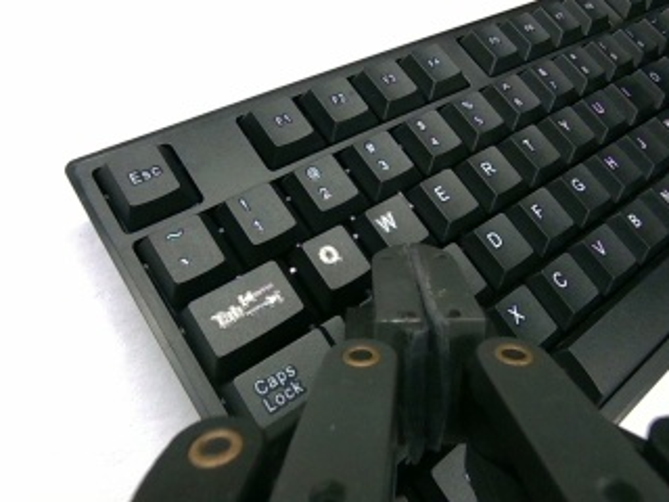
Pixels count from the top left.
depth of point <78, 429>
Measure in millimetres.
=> roughly 105 millimetres
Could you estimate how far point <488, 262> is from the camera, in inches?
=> roughly 4.7 inches
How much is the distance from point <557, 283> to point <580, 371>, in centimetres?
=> roughly 2.3 centimetres
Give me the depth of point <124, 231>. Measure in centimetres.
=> roughly 11.0 centimetres
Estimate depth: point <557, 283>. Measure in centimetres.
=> roughly 11.8 centimetres
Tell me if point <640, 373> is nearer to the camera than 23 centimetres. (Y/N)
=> Y
